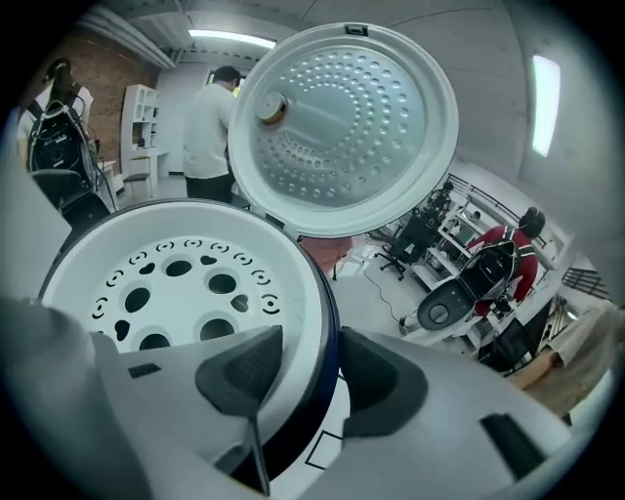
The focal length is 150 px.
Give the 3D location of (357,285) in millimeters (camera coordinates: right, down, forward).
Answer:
(594, 407, 1820)

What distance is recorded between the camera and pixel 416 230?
183.3 cm

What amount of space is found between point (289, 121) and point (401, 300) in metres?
2.31

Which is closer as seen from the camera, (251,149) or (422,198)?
(422,198)

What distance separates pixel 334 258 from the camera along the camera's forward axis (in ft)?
3.60

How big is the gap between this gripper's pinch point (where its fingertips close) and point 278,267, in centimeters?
5.9

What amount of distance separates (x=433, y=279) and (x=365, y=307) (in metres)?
1.88

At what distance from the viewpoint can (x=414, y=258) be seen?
202.3 centimetres

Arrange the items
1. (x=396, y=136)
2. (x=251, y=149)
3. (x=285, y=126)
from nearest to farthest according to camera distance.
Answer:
1. (x=396, y=136)
2. (x=285, y=126)
3. (x=251, y=149)

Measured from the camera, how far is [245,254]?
15.4 cm

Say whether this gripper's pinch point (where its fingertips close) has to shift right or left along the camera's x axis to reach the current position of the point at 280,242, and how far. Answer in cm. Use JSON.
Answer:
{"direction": "left", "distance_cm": 2.3}

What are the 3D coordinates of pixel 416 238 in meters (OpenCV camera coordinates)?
(1.512, -0.219, 1.856)

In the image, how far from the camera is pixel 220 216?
0.485ft

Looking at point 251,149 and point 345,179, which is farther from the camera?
point 251,149

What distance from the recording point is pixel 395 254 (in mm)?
2227

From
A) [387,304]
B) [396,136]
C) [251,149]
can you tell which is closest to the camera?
[396,136]

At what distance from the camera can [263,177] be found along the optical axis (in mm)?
167

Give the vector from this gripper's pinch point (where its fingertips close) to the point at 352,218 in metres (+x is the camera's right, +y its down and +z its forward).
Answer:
(0.044, -0.086, 0.025)

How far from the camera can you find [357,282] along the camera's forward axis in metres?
1.87

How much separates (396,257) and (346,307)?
4.561 ft

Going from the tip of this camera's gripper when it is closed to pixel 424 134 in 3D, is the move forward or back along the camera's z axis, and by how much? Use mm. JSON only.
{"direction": "back", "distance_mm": 26}

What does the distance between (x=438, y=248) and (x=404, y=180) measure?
352.0cm

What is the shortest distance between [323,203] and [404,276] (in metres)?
2.83

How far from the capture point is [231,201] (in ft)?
4.07

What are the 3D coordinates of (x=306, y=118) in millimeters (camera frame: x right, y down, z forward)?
(-5, -137, 118)

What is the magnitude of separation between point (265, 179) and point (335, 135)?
96 mm
